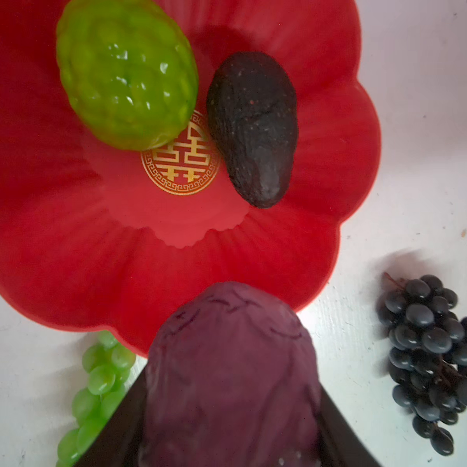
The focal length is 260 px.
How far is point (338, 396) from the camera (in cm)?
26.3
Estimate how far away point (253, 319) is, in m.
0.07
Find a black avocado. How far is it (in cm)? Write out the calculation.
Location: (253, 125)
Edges: (210, 132), (297, 127)
Size in pixels = √((297 − 210)² + (132 − 127)²) = 87 px
Physical size ≈ 5.4 cm
Depth = focal length × physical size ÷ size in pixels = 260 × 5.4 ÷ 87 = 16.1 cm
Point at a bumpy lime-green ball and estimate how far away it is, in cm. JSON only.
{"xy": [126, 60], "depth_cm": 12.2}
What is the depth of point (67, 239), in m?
0.17
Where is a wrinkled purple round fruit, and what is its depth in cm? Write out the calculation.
Location: (232, 381)
Edges: (146, 374), (317, 374)
Size in pixels = 317 − 146 = 171 px
Physical size ≈ 4.5 cm
Depth = focal length × physical size ÷ size in pixels = 260 × 4.5 ÷ 171 = 6.8 cm
